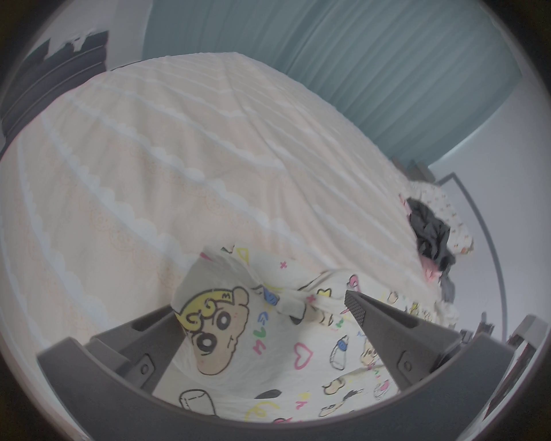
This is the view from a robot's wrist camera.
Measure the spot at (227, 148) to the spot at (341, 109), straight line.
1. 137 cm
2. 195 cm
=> 1. 137 cm
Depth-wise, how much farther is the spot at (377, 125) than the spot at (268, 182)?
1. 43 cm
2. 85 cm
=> 2. 85 cm
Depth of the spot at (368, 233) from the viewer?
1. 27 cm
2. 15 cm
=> 1. 27 cm
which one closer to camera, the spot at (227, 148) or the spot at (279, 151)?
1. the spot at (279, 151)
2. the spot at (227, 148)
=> 2. the spot at (227, 148)
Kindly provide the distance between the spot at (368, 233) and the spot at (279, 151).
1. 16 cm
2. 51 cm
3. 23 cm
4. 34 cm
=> 3. 23 cm
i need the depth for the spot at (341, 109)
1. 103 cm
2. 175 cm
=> 1. 103 cm
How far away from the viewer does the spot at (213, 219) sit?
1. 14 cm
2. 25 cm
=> 1. 14 cm
